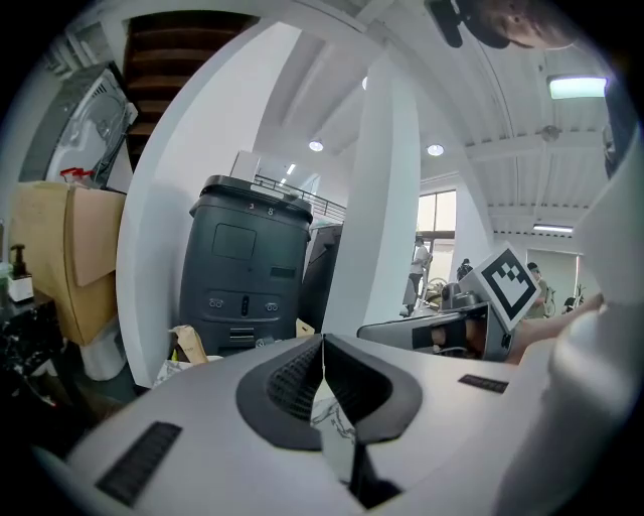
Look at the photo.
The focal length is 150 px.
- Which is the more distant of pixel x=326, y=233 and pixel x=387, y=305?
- Pixel x=326, y=233, I'd say.
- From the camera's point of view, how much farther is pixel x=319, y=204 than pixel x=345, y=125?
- Roughly 218.2 cm farther from the camera.
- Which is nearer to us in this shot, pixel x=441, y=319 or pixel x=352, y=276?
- Pixel x=441, y=319 is in front.
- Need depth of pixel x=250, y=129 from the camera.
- Roughly 157.8 cm.
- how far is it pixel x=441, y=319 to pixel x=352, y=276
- Roughly 45.1 cm.
